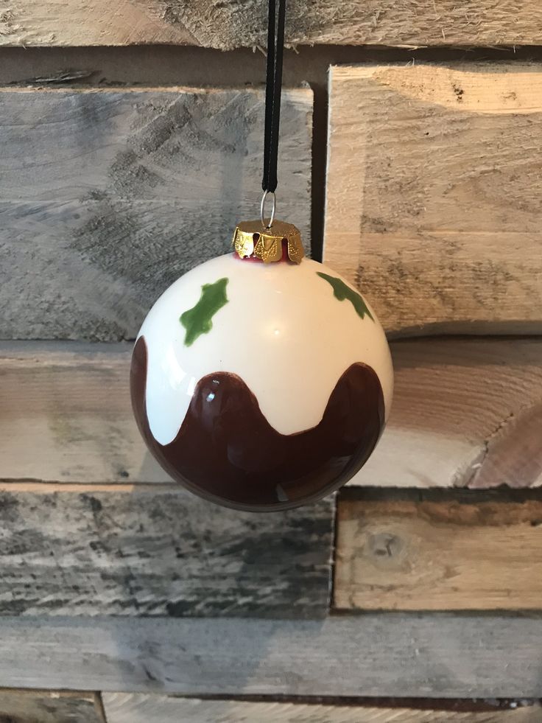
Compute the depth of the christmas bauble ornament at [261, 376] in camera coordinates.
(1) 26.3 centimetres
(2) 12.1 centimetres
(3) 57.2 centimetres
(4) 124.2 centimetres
(1)
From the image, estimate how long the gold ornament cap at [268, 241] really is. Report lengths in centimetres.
2.2 centimetres.
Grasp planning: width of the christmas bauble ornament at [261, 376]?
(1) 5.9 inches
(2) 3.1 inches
(2)
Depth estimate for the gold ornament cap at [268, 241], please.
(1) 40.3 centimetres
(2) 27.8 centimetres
(2)
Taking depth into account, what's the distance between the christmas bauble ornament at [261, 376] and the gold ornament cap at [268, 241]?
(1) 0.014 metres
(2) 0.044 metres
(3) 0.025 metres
(2)
